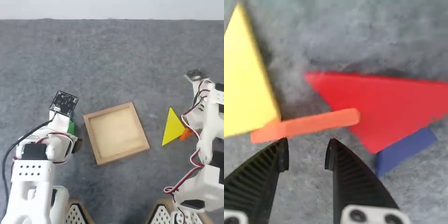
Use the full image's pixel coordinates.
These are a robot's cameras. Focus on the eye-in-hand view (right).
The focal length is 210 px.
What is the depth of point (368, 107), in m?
0.130
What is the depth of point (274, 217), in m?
0.187
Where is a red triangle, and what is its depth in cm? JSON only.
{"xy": [380, 105], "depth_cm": 12.8}
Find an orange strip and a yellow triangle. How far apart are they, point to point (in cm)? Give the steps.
Orange strip: at (305, 125), depth ≈ 13.4 cm
Yellow triangle: at (233, 93), depth ≈ 12.8 cm
Gap across the image ≈ 4.8 cm
Depth gap = 13.4 − 12.8 = 0.6 cm
Distance = √(gap across the image² + depth gap²) = √(4.8² + 0.6²) = 4.8 cm
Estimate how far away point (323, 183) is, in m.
0.168
